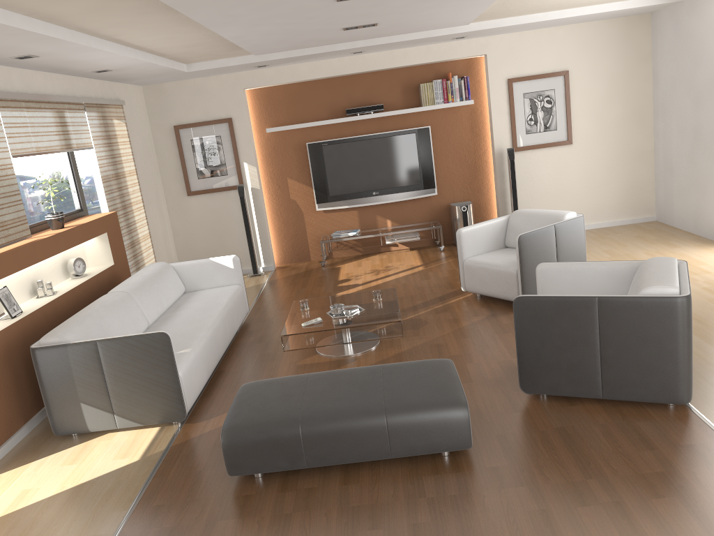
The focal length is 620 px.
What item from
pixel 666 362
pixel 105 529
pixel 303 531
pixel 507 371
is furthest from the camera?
pixel 507 371

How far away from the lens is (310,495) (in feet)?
10.0

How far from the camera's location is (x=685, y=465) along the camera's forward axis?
9.48ft

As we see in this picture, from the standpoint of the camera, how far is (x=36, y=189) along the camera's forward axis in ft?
17.7

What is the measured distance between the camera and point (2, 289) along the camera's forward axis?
4387mm

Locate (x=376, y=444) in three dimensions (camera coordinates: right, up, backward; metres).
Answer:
(0.10, -0.89, -3.13)

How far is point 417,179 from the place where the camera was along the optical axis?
8.00m

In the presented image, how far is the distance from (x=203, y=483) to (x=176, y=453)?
0.43 metres

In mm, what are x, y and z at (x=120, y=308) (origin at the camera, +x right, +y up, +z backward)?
(-1774, -307, -4648)

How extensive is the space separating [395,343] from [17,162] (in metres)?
3.47

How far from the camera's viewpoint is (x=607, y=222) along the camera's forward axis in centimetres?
792

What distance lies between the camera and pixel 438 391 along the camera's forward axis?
322cm

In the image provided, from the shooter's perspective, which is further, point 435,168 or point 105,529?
point 435,168

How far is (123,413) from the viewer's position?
155 inches

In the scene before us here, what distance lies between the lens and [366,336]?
183 inches

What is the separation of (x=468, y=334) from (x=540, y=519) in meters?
2.31

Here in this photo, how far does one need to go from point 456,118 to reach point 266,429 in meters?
5.75

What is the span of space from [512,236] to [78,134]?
13.7ft

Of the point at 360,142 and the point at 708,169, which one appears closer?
the point at 708,169

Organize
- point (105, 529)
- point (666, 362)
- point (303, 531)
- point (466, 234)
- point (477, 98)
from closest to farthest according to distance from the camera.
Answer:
point (303, 531), point (105, 529), point (666, 362), point (466, 234), point (477, 98)

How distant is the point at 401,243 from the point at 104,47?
15.2 ft

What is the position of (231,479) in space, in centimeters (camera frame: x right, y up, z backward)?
(-67, -113, -330)

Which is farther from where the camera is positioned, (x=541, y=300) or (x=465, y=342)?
(x=465, y=342)
